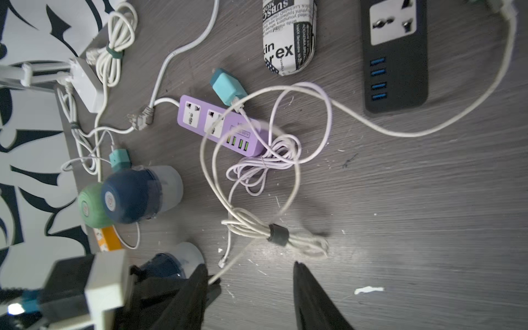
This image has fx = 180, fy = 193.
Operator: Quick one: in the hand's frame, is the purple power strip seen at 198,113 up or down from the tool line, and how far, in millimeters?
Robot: The up/down offset of the purple power strip seen at 198,113 from the tool axis, in the gripper frame, is 25 millimeters up.
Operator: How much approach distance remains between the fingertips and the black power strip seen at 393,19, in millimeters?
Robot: The black power strip seen at 393,19 lies ahead of the gripper tips, along the gripper axis, by 147 millimeters.
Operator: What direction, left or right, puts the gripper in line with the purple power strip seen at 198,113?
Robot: In this image, the purple power strip seen at 198,113 sits on the gripper's left.
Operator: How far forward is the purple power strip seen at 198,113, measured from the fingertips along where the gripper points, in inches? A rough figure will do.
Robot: Only counting the approach direction, the purple power strip seen at 198,113 is forward of the fingertip plane by 9 inches.
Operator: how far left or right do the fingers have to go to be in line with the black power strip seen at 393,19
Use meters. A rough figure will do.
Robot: Laterally, the black power strip seen at 393,19 lies away from the gripper tips by 0.13 meters to the right.
